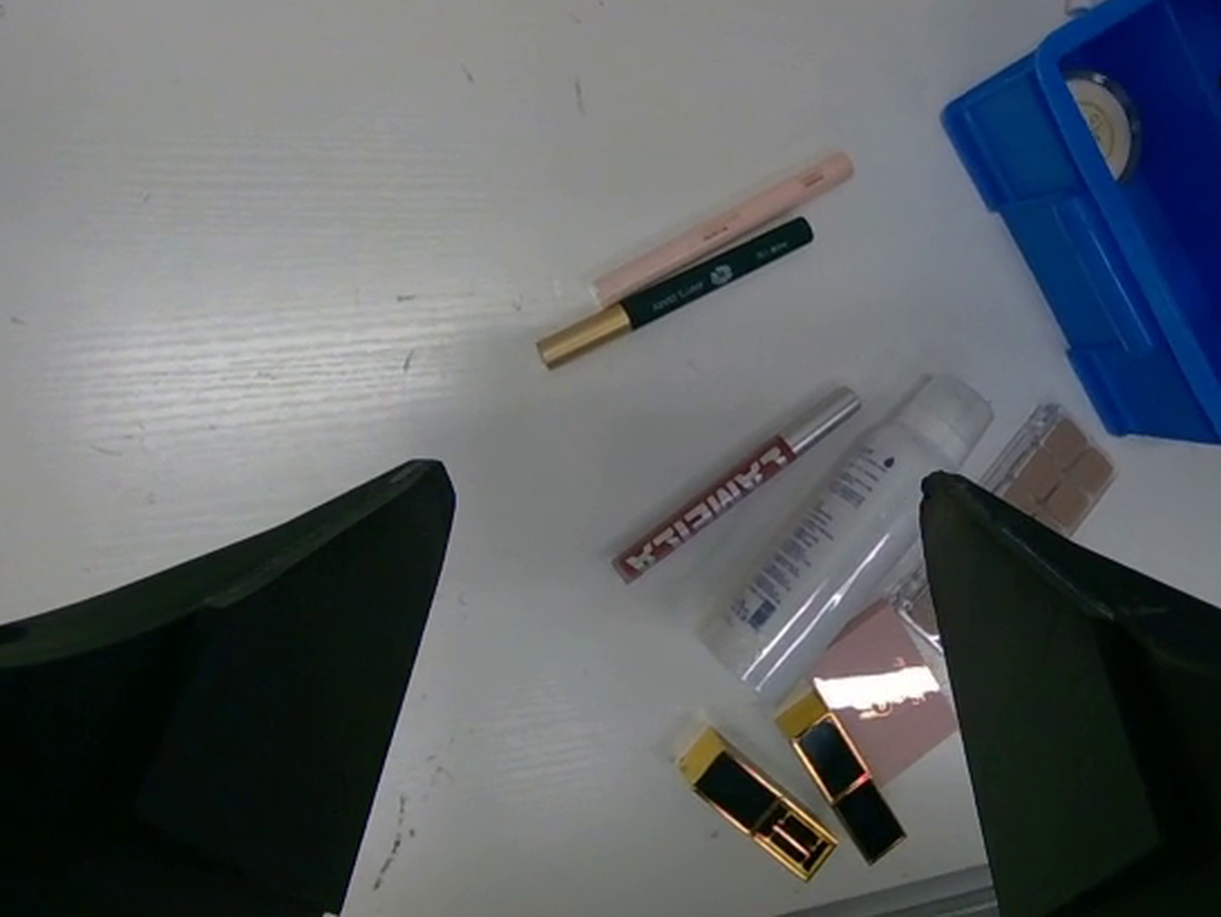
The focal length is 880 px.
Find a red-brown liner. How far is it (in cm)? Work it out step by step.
Pixel: (732, 488)
Edge pixels: (618, 569), (856, 394)
Span in pixels = sqrt((856 - 618)^2 + (569 - 394)^2) = 295 px
Actual span ≈ 13.1 cm
Distance = focal length * actual span / span in pixels = 880 * 13.1 / 295 = 39.1 cm
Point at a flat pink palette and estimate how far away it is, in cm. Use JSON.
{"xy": [875, 705], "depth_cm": 40.6}
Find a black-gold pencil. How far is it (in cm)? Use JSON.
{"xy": [683, 291], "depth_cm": 37.6}
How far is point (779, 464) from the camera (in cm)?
39.0
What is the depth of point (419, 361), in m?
0.361
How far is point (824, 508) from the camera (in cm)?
38.0
